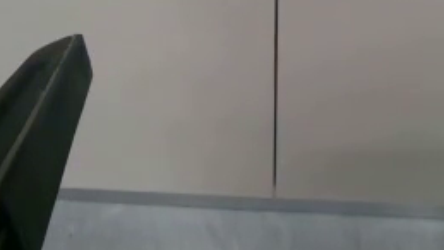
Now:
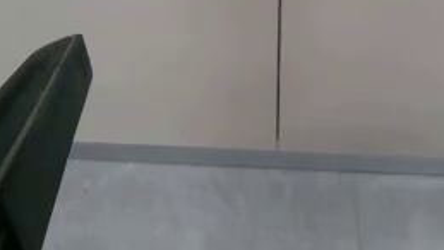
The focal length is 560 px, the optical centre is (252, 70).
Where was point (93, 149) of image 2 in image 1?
[78, 193]
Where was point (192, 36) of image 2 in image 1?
[180, 84]
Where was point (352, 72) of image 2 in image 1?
[355, 121]
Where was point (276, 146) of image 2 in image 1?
[272, 193]
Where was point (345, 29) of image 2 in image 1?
[348, 78]
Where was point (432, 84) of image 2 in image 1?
out of view
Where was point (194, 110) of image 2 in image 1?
[184, 158]
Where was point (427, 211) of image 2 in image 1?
out of view
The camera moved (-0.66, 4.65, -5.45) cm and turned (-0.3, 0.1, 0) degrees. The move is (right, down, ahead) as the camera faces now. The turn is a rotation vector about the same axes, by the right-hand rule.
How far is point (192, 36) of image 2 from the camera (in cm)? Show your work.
Same point in image 1: (180, 84)
Lens distortion: small
Corrected for the turn = (180, 84) rotated by (0.3, -0.1, 0) degrees = (179, 81)
Disparity in y = 81 − 36 = 45 px
Pixels from centre = 81 − 70 = 11 px
Depth = (focal length × move down − pixels from centre × move ahead) / disparity = (560 × 4.65 − 11 × (-5.45)) / 45 = (2604 − (-59.95)) / 45 = 2663.95 / 45 = 59.2 cm
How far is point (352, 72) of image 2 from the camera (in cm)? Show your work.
Same point in image 1: (355, 121)
Lens distortion: small
Corrected for the turn = (355, 121) rotated by (0.3, -0.1, 0) degrees = (354, 118)
Disparity in y = 118 − 72 = 46 px
Pixels from centre = 118 − 70 = 48 px
Depth = (focal length × move down − pixels from centre × move ahead) / disparity = (560 × 4.65 − 48 × (-5.45)) / 46 = (2604 − (-261.6)) / 46 = 2865.6 / 46 = 62.3 cm
